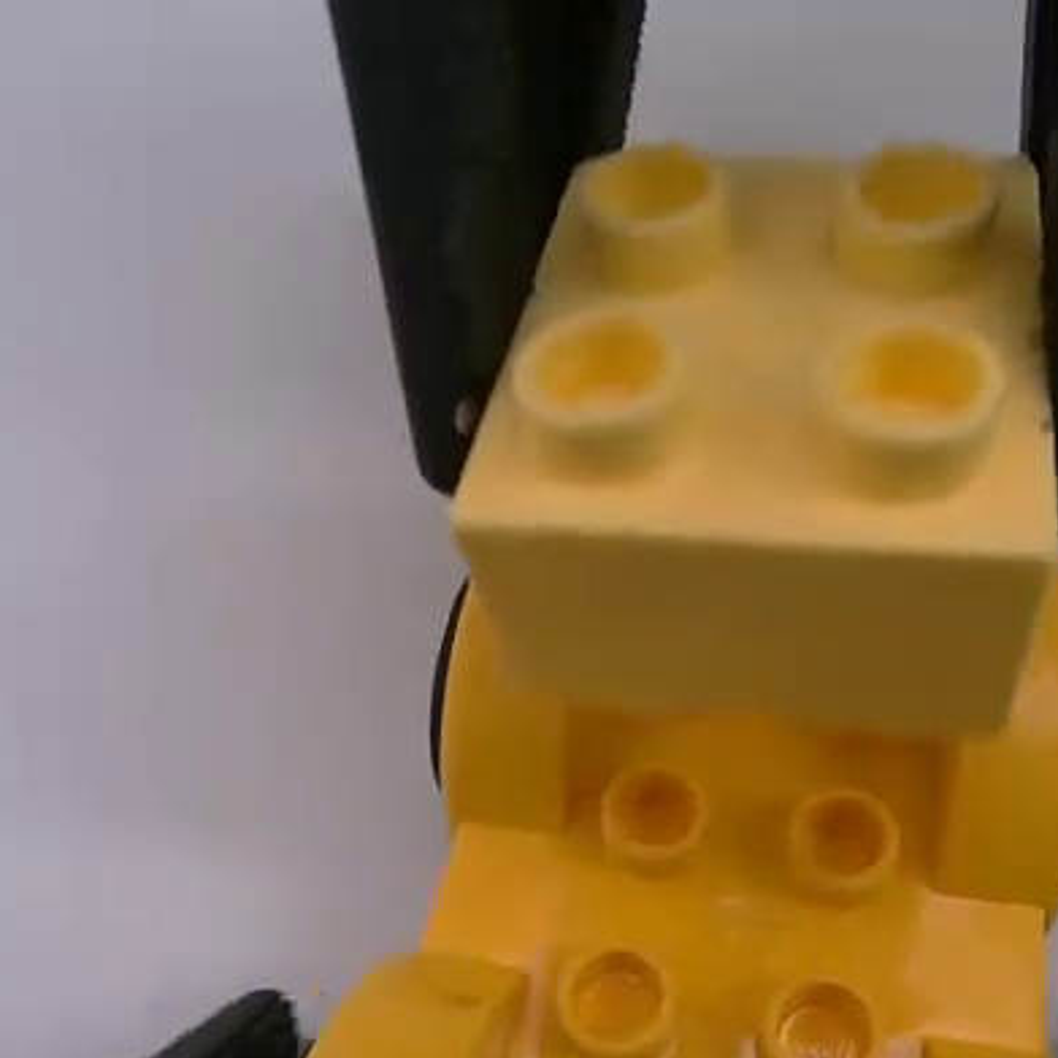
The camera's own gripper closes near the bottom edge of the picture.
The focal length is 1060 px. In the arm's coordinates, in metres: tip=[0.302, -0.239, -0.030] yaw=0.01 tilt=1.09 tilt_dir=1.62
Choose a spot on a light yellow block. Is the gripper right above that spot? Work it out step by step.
Light yellow block: at (759, 485)
Spot straight below the gripper: (694, 1042)
Error right in the picture ≈ 0.007 m
Error up in the picture ≈ 0.012 m
Picture right, in the arm's axes = (cos(yaw), sin(yaw)) = (cos(0.01), sin(0.01)) = (1.000, 0.010)
Picture up, in the arm's axes = (-sin(yaw), cos(yaw)) = (-0.010, 1.000)
Move = error right · picture right + error up · picture up = 0.007 · (1.000, 0.010) + 0.012 · (-0.010, 1.000) = (0.007, 0.012) m
Target = tip + move = (0.302, -0.239) + (0.007, 0.012) = (0.309, -0.227) m
Length of the move = √(0.007² + 0.012²) = 0.014 m
Lined up (within 0.02 m)? 0.014 < 0.02, so yes
